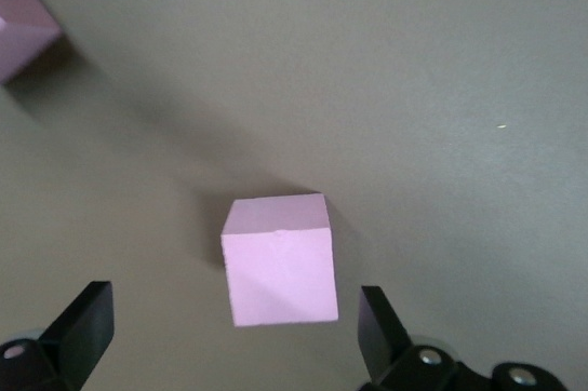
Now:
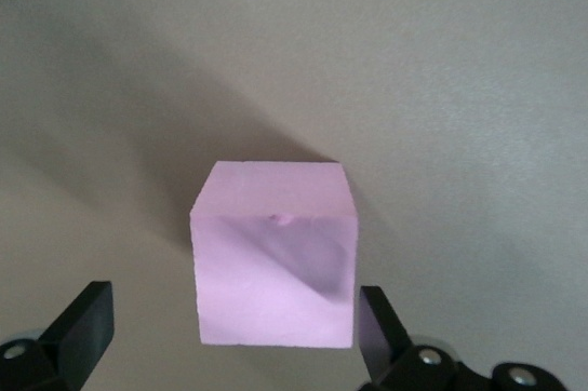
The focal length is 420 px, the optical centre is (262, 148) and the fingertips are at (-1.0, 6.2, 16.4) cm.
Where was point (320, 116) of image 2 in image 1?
[305, 161]
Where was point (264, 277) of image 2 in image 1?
[273, 274]
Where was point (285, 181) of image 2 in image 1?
[284, 210]
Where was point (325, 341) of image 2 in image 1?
[320, 317]
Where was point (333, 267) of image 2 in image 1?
[318, 263]
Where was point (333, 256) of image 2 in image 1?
[317, 255]
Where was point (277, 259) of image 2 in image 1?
[280, 261]
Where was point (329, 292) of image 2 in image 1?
[318, 281]
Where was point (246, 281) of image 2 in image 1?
[262, 278]
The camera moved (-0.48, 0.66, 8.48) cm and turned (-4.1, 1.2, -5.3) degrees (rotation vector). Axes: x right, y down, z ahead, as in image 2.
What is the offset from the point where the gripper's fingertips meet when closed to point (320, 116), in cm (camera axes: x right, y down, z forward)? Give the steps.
Same point in image 1: (305, 161)
Lens distortion: small
With the camera's turn undone = (305, 161) rotated by (4.1, -1.2, 5.3) degrees = (296, 134)
Parallax in x = 296 - 320 = -24 px
Pixels from centre = 296 - 262 = 34 px
Depth = (focal length × move right - pixels from centre × move ahead) / parallax = (420 × (-0.48) - 34 × 8.48) / (-24) = (-201.6 - 288.32) / (-24) = -489.92 / (-24) = 20.4 cm
Right of the camera = (x - centre x) × depth / focal length = (320 - 262) × 20.4 / 420 = 2.8 cm
Down from the camera = (y - centre y) × depth / focal length = (116 - 148) × 20.4 / 420 = -1.6 cm
From the fingertips = (right, down, depth) - fingertips = (2.8, -1.6, 20.4) - (-1.0, 6.2, 16.4) = (3.8, -7.8, 4.0) cm
If I closed now, would that point be between the fingertips? no
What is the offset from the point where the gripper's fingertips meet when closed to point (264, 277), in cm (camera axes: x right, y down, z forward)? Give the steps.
Same point in image 1: (273, 274)
Lens distortion: small
With the camera's turn undone = (273, 274) rotated by (4.1, -1.2, 5.3) degrees = (254, 242)
Parallax in y = 242 - 277 = -35 px
Pixels from centre = 242 - 148 = 94 px
Depth = (focal length × move down - pixels from centre × move ahead) / parallax = (420 × 0.66 - 94 × 8.48) / (-35) = (277.2 - 797.12) / (-35) = -519.92 / (-35) = 14.9 cm
Right of the camera = (x - centre x) × depth / focal length = (264 - 262) × 14.9 / 420 = 0.1 cm
Down from the camera = (y - centre y) × depth / focal length = (277 - 148) × 14.9 / 420 = 4.6 cm
From the fingertips = (right, down, depth) - fingertips = (0.1, 4.6, 14.9) - (-1.0, 6.2, 16.4) = (1.1, -1.6, -1.5) cm
If I closed now, would that point be between the fingertips? maybe
